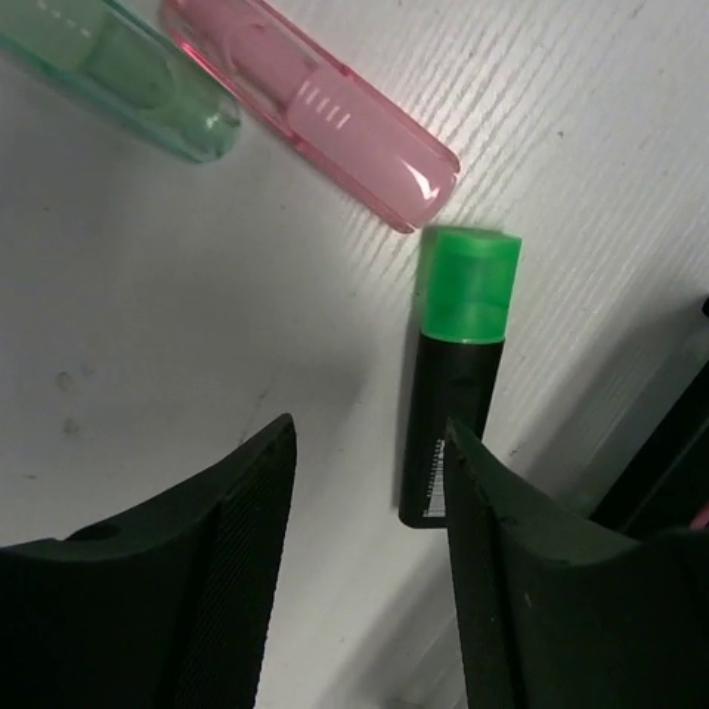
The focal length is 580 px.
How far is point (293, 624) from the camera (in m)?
0.225
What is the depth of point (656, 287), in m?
0.199
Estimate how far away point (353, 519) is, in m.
0.212
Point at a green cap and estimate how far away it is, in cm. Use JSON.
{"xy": [471, 279], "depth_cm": 17.0}
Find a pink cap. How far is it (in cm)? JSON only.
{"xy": [340, 124], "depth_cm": 15.1}
